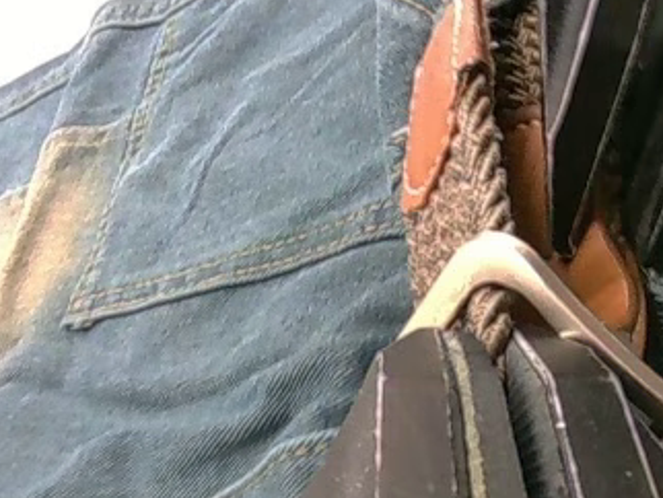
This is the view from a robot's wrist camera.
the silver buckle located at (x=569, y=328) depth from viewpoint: 9 cm
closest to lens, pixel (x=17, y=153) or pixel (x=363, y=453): pixel (x=363, y=453)
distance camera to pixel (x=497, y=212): 10 cm
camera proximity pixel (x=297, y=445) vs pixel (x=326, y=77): pixel (x=297, y=445)
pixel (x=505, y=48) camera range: 12 cm
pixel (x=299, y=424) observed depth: 19 cm
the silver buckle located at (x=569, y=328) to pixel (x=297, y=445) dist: 11 cm
